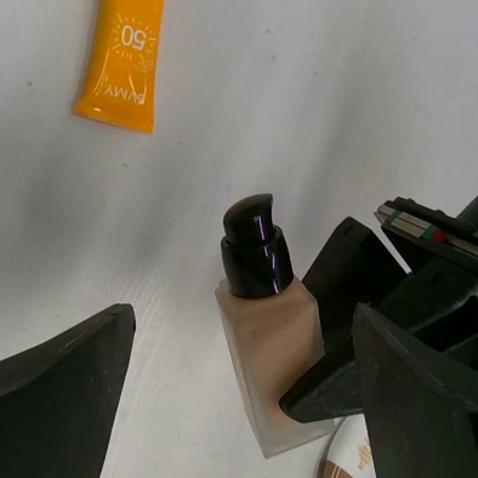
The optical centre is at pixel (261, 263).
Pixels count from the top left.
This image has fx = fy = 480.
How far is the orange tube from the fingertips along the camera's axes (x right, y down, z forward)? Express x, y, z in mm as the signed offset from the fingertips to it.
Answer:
[-72, -115, 113]
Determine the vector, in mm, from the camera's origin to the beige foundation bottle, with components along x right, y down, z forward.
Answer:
[3, 19, 165]
